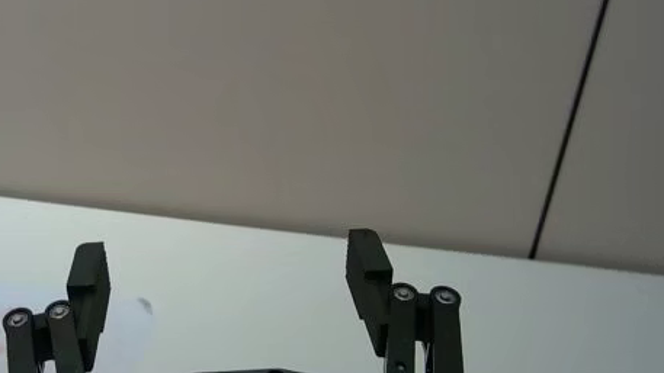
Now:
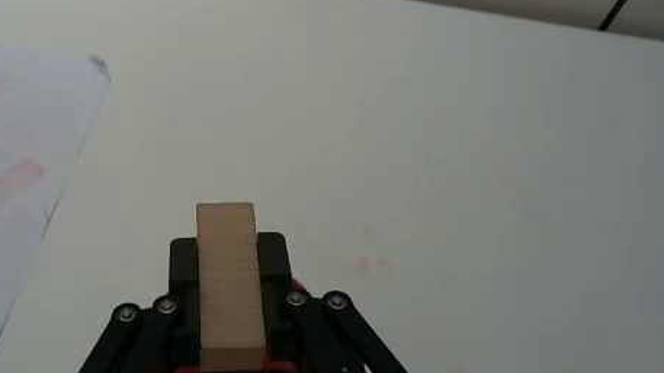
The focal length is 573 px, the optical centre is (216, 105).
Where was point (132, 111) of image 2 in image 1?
[172, 339]
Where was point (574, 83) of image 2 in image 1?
[508, 302]
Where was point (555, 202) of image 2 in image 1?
out of view
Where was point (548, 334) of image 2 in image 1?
out of view
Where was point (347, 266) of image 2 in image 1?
out of view
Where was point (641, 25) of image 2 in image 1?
[558, 252]
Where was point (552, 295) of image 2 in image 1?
out of view
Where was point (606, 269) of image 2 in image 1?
out of view
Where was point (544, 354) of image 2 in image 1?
out of view
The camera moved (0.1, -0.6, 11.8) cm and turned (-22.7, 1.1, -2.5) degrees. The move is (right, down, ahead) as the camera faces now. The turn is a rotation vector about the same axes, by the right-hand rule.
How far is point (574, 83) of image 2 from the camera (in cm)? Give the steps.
In image 1: (508, 302)
Lens distortion: small
With the camera's turn undone = (508, 302) rotated by (22.7, -1.1, 2.5) degrees = (475, 78)
Parallax in x = 475 - 574 = -99 px
Pixels from centre = 475 - 216 = 259 px
Depth = (focal length · move right - pixels from centre · move ahead) / parallax = (573 · 0.1 - 259 · 11.8) / (-99) = (57.3 - 3056.2) / (-99) = -2998.9 / (-99) = 30.3 cm
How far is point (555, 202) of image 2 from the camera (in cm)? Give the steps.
In image 1: out of view, so can't triangulate
Depth by eye ≈ 26.2 cm
